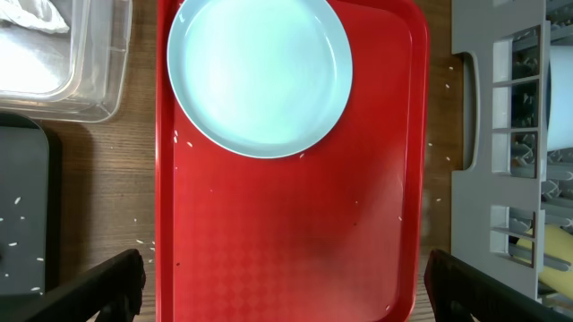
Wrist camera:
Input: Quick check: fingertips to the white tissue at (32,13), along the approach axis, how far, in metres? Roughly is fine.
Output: approximately 0.18 m
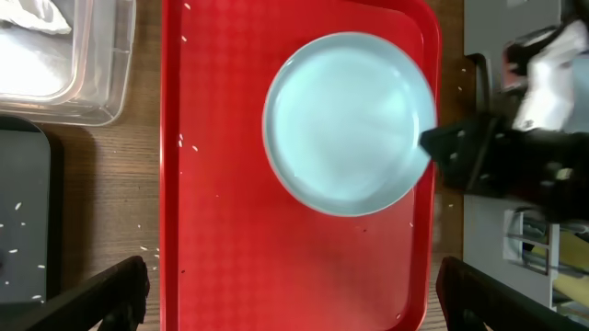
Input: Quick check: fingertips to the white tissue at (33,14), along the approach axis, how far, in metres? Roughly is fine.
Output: approximately 0.18 m
